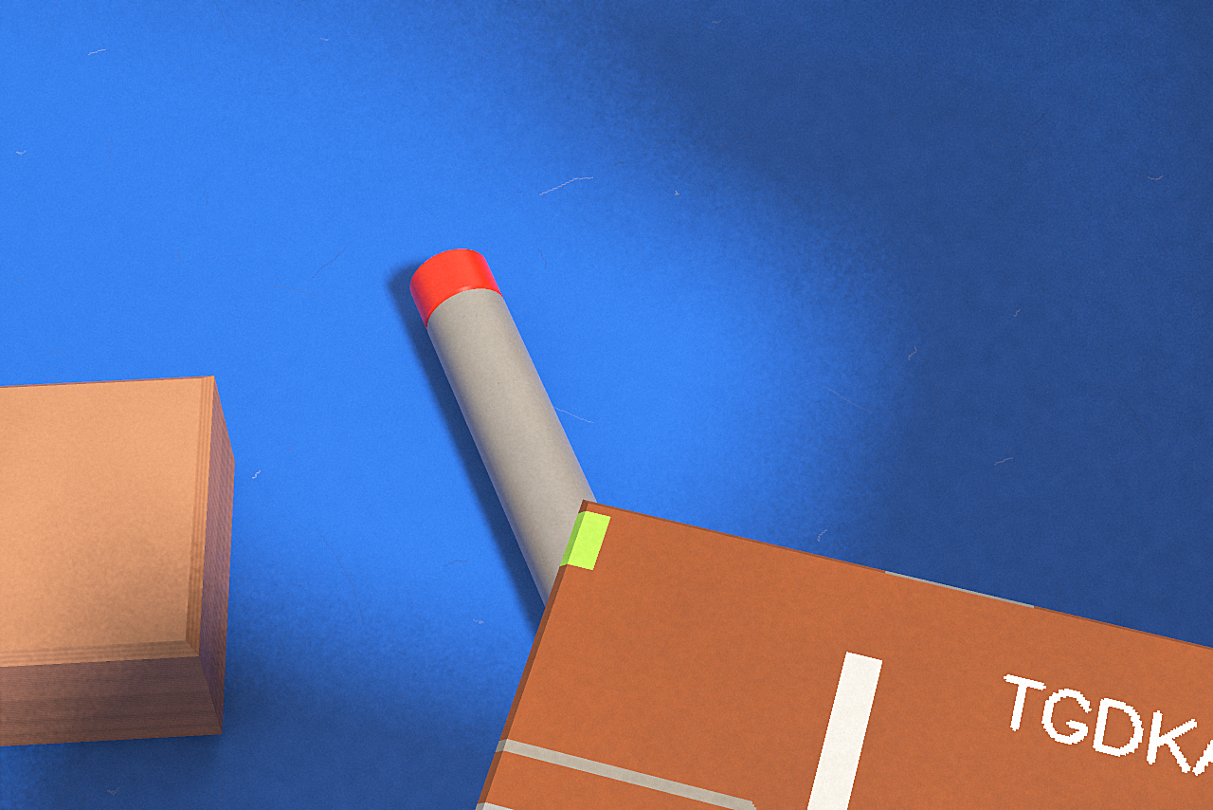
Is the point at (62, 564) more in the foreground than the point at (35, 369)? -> yes
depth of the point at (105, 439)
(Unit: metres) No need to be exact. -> 0.39 metres
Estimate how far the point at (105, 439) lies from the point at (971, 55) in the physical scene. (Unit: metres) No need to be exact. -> 0.21 metres
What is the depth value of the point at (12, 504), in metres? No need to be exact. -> 0.38 metres
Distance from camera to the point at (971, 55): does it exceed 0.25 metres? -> yes
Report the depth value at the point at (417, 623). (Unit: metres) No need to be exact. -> 0.40 metres
